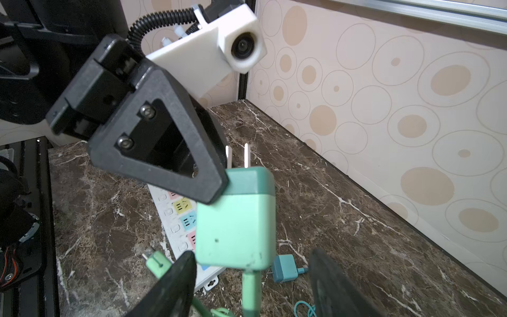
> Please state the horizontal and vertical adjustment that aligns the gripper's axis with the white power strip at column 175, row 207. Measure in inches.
Left: 7.0 inches, down: 7.3 inches.
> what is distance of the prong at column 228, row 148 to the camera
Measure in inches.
5.2 inches.
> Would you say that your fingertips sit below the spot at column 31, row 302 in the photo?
No.
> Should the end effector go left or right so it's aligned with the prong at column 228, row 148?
Left.
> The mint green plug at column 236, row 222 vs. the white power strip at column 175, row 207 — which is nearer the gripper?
The mint green plug.
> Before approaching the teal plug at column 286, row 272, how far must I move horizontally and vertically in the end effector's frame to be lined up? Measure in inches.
Right: 2.5 inches, down: 9.9 inches.
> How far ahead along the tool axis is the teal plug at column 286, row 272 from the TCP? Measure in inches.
6.0 inches.
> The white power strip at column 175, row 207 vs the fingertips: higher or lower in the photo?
Higher.
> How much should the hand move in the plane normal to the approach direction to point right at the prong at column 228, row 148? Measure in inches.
Left: 0.8 inches, up: 1.4 inches.
